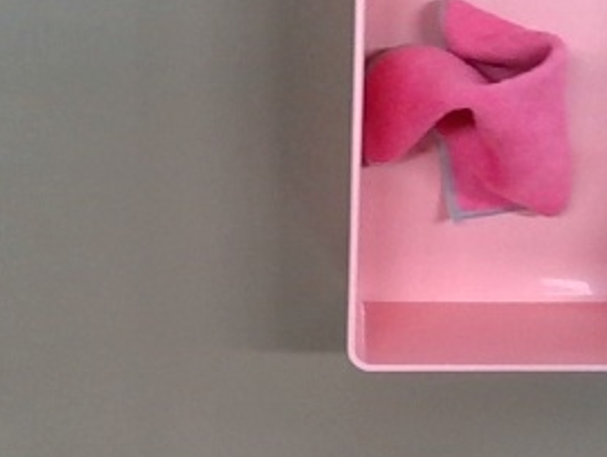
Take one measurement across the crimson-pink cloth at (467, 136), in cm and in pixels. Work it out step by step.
Actual size ≈ 13.7 cm
Edges: (467, 5), (467, 214)
Size in the image = 214 − 5 = 209 px
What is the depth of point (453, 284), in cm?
62.6
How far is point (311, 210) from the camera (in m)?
0.605
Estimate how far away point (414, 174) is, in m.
0.598
